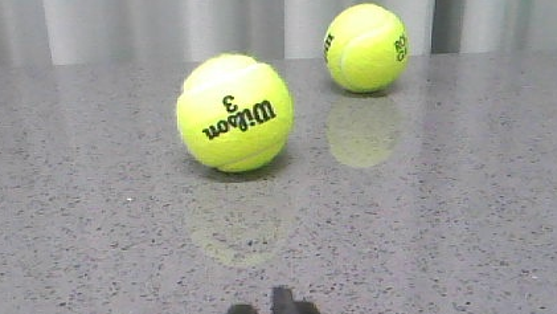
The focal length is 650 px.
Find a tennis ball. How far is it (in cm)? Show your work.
Position in the image: (234, 111)
Edge pixels: (234, 54), (234, 172)
Apparent span = 172 - 54 = 118 px
Real span ≈ 6.6 cm
Depth = focal length * real span / apparent span = 650 * 6.6 / 118 = 36.4 cm
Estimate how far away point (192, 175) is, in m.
0.388
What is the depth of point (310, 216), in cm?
33.3
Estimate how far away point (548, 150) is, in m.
0.404
